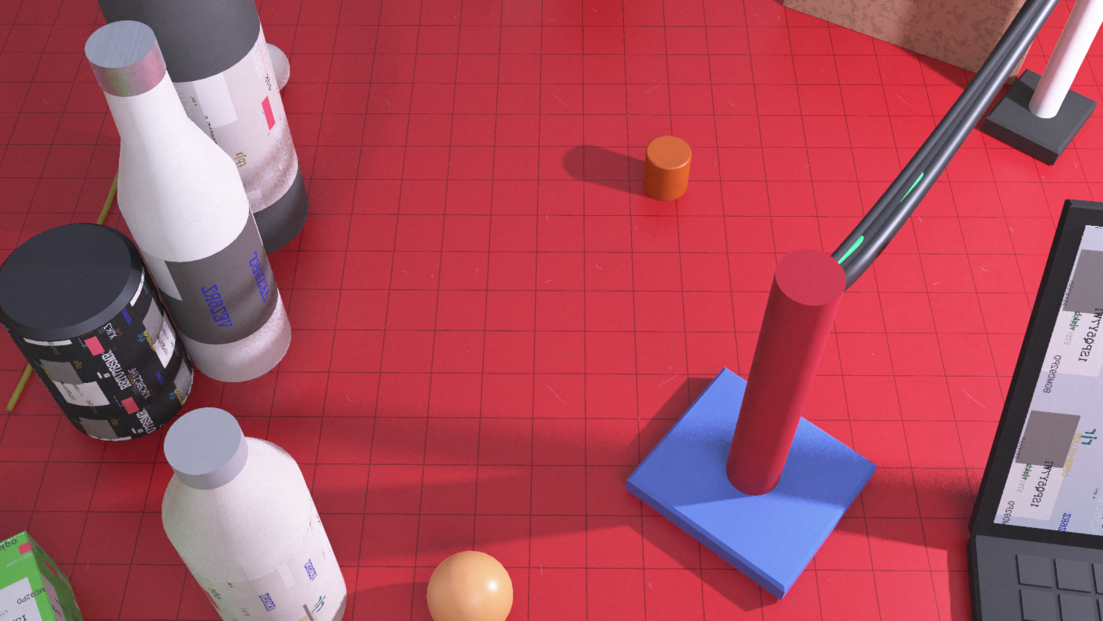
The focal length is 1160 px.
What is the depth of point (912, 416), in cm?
65.7
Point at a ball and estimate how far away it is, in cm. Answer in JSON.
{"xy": [469, 589], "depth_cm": 55.5}
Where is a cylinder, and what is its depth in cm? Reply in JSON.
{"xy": [666, 168], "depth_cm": 72.4}
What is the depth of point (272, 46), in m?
0.789
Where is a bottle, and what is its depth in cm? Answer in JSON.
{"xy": [188, 213], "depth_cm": 55.6}
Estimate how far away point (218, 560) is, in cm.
47.9
